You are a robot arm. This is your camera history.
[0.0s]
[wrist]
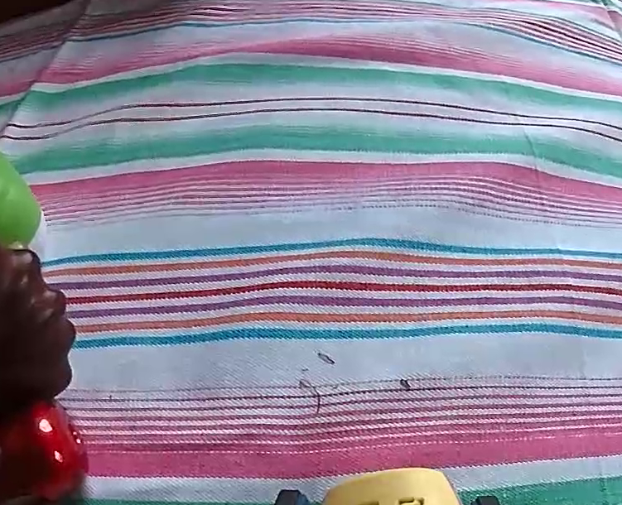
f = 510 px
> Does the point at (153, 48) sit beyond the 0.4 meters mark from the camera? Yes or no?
no
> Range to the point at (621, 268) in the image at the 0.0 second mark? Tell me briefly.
Roughly 0.17 meters from the viewpoint.
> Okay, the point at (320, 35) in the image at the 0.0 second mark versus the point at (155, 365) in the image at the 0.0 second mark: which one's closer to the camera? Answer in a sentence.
I'd say the point at (155, 365) in the image at the 0.0 second mark.
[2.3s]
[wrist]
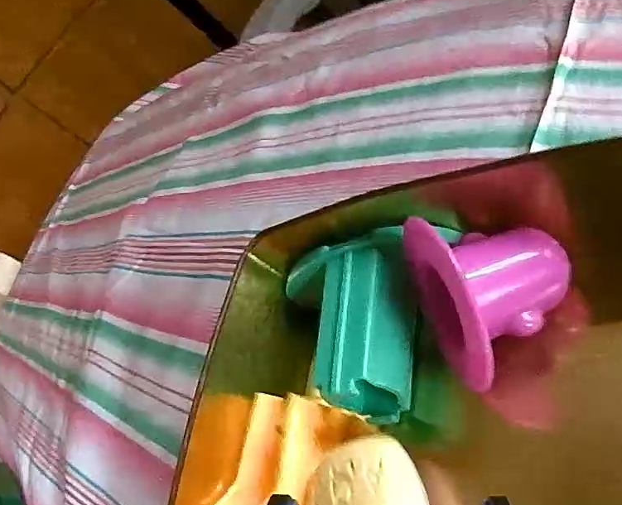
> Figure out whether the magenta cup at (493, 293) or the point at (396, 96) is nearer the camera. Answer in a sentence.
I'd say the magenta cup at (493, 293).
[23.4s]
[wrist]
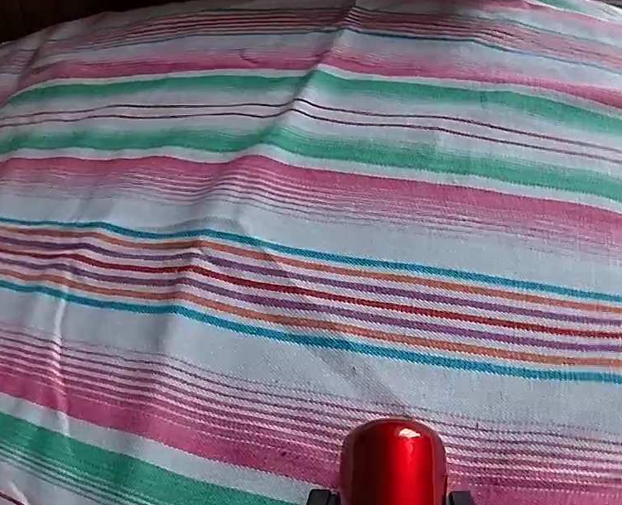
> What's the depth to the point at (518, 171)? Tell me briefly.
Somewhere near 0.20 meters.
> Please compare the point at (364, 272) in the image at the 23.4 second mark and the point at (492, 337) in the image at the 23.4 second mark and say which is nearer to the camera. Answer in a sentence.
That's the point at (492, 337) in the image at the 23.4 second mark.
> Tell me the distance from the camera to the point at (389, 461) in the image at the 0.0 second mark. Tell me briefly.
0.13 meters, roughly.
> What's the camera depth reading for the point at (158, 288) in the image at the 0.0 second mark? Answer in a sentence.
It's roughly 0.17 meters from the lens.
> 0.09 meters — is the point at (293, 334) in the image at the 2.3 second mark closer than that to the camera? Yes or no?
no
